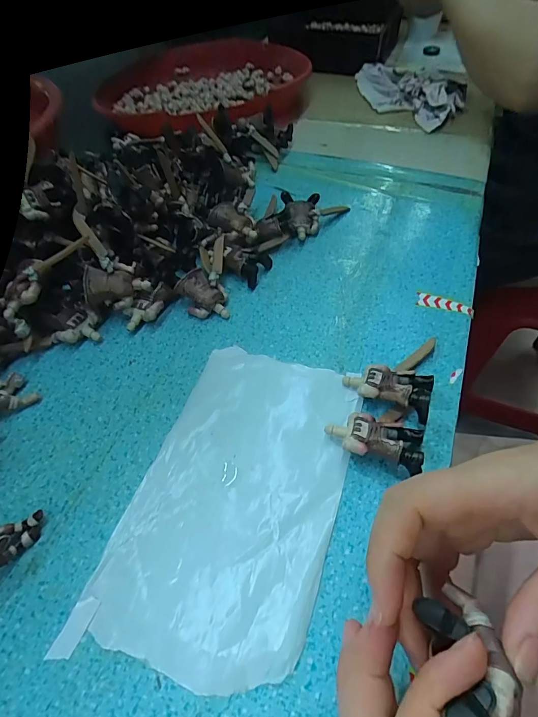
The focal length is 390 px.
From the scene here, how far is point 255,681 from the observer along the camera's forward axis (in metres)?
0.187

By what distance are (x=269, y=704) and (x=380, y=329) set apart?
0.246m

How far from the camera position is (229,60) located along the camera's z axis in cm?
57.8

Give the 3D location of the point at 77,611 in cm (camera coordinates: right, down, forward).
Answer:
(-10.1, 13.3, 20.5)

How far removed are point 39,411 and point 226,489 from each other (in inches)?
5.80

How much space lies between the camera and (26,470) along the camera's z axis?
0.831 ft

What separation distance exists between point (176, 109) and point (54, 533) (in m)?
0.503

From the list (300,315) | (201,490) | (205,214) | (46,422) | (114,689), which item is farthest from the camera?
(205,214)

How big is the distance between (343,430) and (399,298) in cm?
14.5

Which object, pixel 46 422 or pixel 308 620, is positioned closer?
pixel 308 620

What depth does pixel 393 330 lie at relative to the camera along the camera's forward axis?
12.48 inches

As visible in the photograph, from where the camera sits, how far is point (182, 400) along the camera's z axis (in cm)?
28.3

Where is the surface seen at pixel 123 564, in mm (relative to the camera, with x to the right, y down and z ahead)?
(-81, 115, 218)

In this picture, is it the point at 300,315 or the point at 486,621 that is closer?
the point at 486,621

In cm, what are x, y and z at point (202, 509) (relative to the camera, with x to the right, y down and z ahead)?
(-4.0, 9.2, 23.7)

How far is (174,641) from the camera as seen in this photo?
0.647 ft

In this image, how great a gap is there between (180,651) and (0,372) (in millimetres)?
234

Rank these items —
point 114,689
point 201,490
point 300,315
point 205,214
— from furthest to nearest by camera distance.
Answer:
point 205,214
point 300,315
point 201,490
point 114,689

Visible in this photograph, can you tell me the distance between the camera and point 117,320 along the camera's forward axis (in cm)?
32.7

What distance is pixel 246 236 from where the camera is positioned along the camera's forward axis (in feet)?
1.168

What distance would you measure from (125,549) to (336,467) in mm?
134

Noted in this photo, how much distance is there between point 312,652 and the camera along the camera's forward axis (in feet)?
0.642

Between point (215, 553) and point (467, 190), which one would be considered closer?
point (215, 553)
